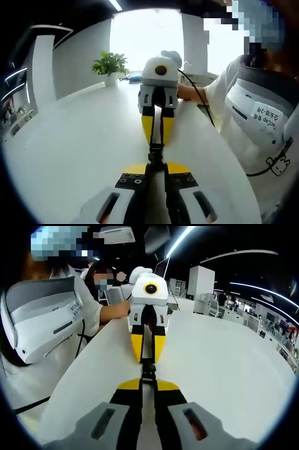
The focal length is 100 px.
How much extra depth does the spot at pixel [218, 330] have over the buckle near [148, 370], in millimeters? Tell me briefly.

Measured from the camera, the spot at pixel [218, 330] sits behind the buckle near [148, 370] by 224mm.

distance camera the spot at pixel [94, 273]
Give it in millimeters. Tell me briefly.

Along the camera's viewing axis, the spot at pixel [94, 273] is 532mm out.

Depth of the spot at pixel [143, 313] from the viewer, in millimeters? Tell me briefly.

The camera is separated from the spot at pixel [143, 313] by 209mm.

